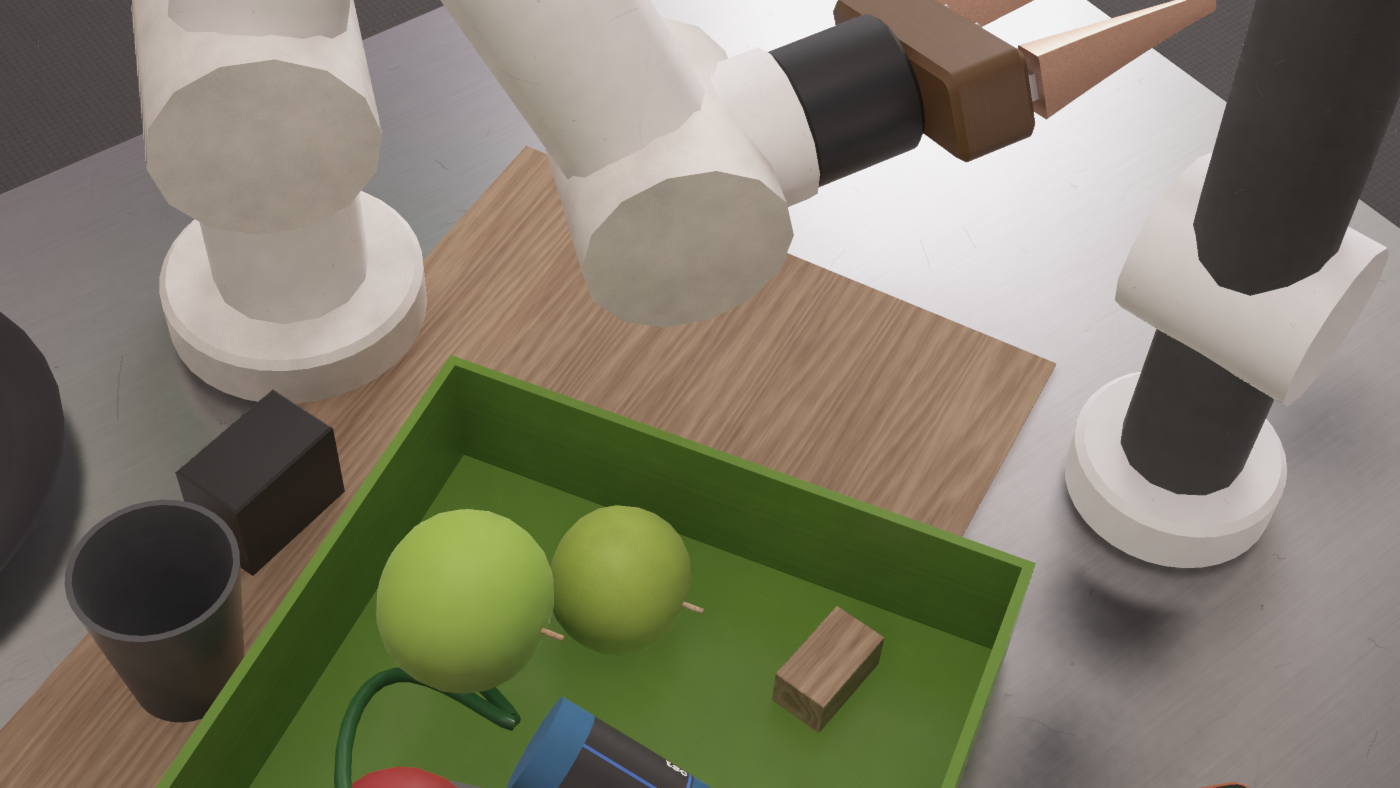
need distance the point at 878,175 to the block near 266,477
Tell me briefly. -> Roughly 16.8 in.
The point at 549,587 is how far from the cup near 158,593? Tell me briefly. -> Roughly 7.8 in in a straight line.
Checking: how far is the block near 266,477 from my camera right now? Tell me briefly. -> Roughly 34.0 in from the viewpoint.
How far is the point at 794,500 from me, looking through this camera? Tell me briefly. -> Close to 33.7 in.
How far does the camera sit from the point at 872,626? Answer in a sentence. -> It's roughly 34.8 in from the lens.
